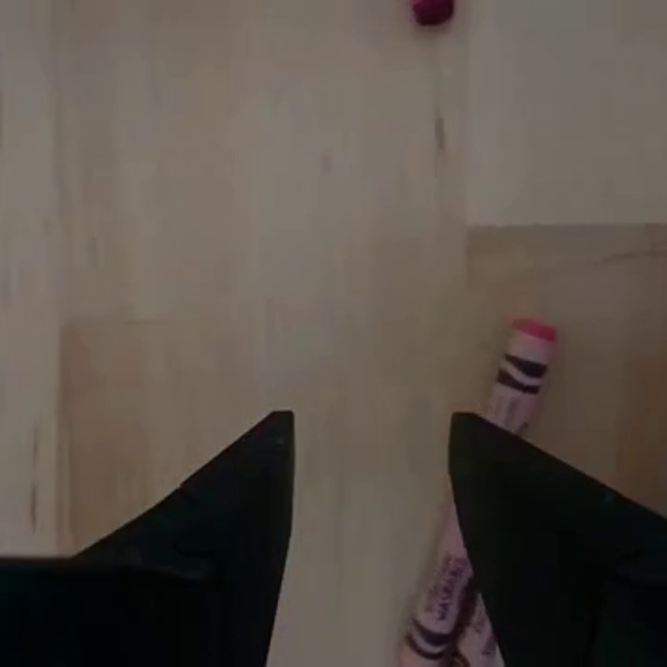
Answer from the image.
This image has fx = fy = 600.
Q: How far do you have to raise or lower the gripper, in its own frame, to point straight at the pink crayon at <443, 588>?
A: 37 millimetres down
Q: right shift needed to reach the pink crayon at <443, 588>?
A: yes
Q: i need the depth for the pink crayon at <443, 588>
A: roughly 126 millimetres
